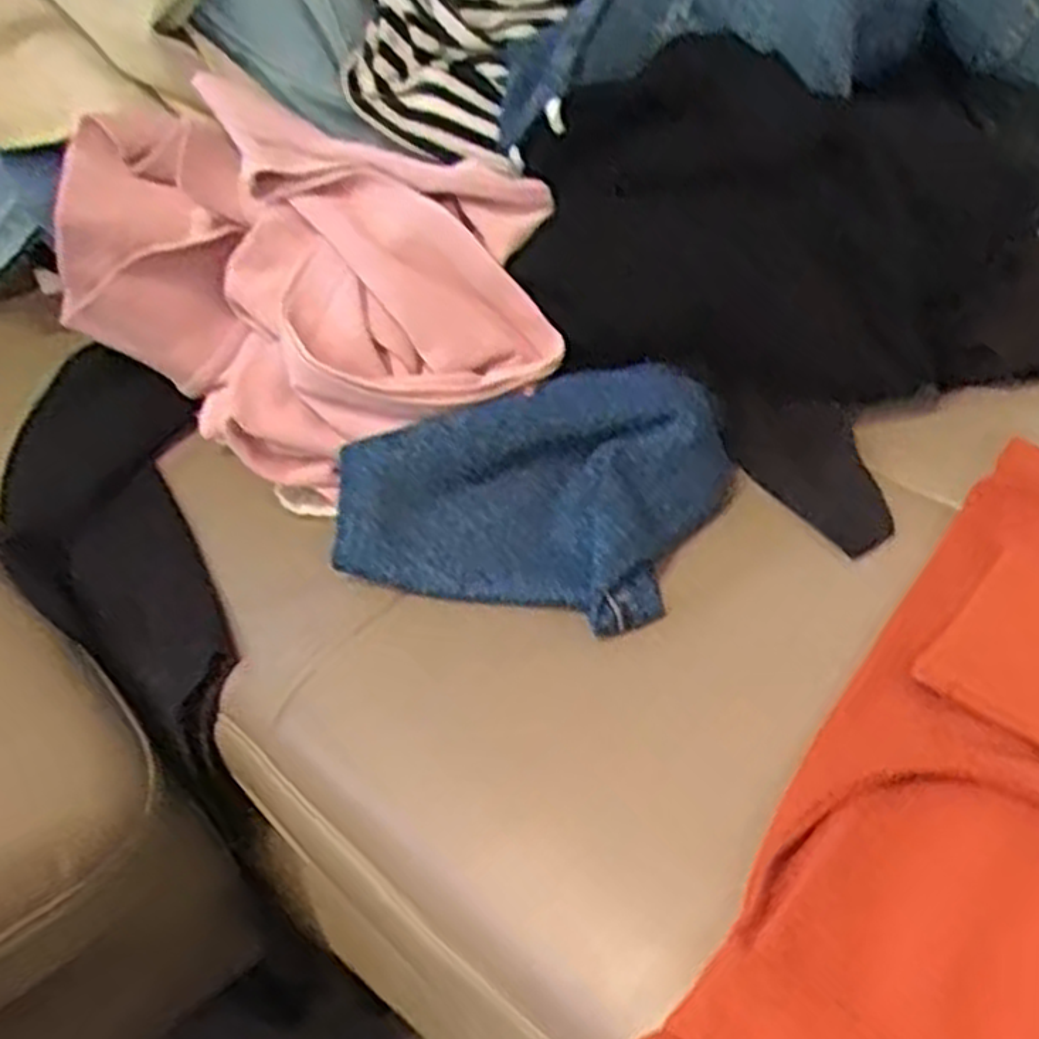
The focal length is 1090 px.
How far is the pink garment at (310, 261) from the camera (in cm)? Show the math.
Opposite edges: (62, 324), (551, 324)
True span ≈ 27.2 cm
Span in pixels = 551 − 62 = 489 px
Depth = focal length × true span ÷ span in pixels = 1090 × 27.2 ÷ 489 = 60.6 cm
